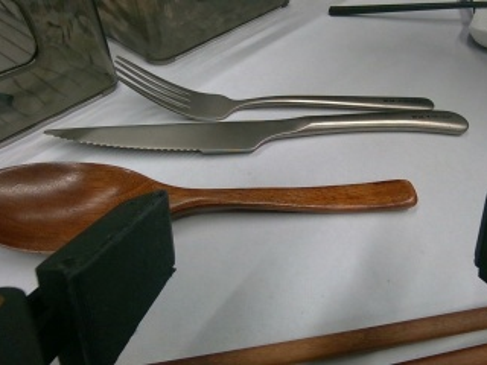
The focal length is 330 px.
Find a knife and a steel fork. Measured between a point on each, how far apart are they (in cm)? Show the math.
Knife: at (206, 137), depth ≈ 16.8 cm
Steel fork: at (200, 105), depth ≈ 18.5 cm
Gap across the image ≈ 2.2 cm
Depth gap = 18.5 - 16.8 = 1.7 cm
Distance = √(gap across the image² + depth gap²) = √(2.2² + 1.7²) = 2.8 cm
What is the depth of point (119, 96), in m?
0.184
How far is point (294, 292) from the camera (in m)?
0.127
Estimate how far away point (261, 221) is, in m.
0.145
